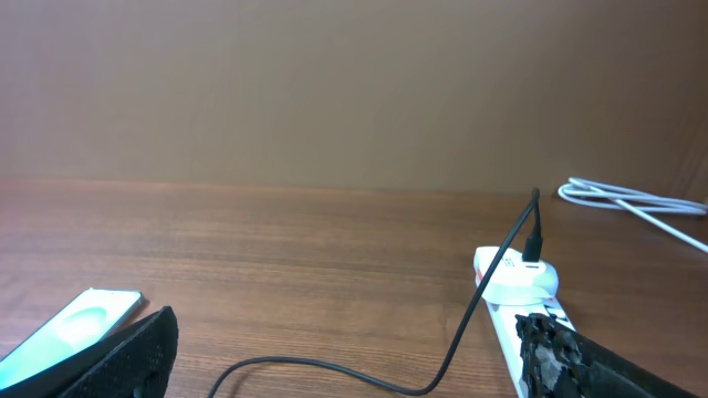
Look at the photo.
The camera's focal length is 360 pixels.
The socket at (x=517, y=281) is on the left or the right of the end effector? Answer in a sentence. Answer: The lateral correction needed for the socket at (x=517, y=281) is to the right.
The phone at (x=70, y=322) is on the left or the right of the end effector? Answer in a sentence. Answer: The lateral correction needed for the phone at (x=70, y=322) is to the left.
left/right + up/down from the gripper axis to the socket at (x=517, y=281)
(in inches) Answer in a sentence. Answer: The sideways and vertical offset from the gripper's axis to the socket at (x=517, y=281) is 5.9 inches right and 5.3 inches down.
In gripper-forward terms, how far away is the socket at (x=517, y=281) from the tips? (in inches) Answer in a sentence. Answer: The fingertips would draw level with the socket at (x=517, y=281) after a forward move of 7.7 inches.
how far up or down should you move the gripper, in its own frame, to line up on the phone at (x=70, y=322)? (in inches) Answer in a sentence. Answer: The up/down move of the end effector in its own frame that lines it up with the phone at (x=70, y=322) is 6.9 inches down.
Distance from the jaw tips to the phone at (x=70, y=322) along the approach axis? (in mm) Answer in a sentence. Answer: Counting only the direction the gripper points, the phone at (x=70, y=322) is ahead of the jaw tips by 183 millimeters.
